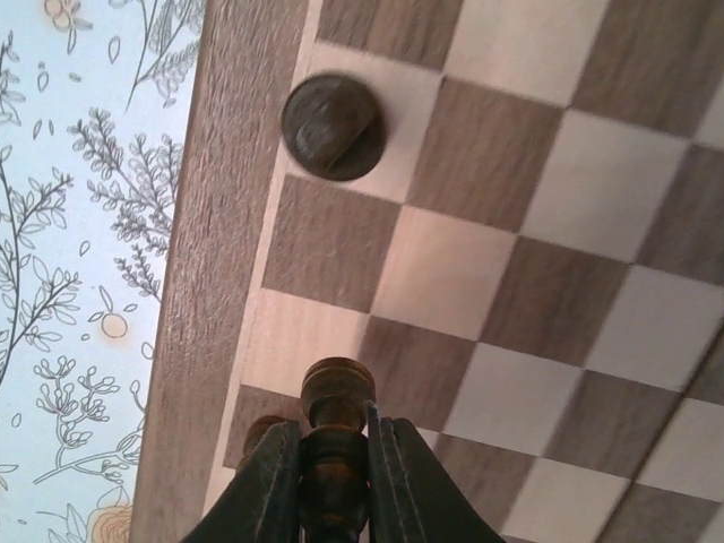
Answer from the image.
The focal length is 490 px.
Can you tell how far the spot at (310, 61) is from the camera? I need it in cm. About 11.1 centimetres from the camera.
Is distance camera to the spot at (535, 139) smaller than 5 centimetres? no
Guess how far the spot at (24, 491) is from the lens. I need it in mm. Its depth is about 181 millimetres.
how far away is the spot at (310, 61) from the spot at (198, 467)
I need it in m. Around 0.122 metres.
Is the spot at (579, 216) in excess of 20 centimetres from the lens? no
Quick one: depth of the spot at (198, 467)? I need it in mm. It's roughly 147 millimetres from the lens.
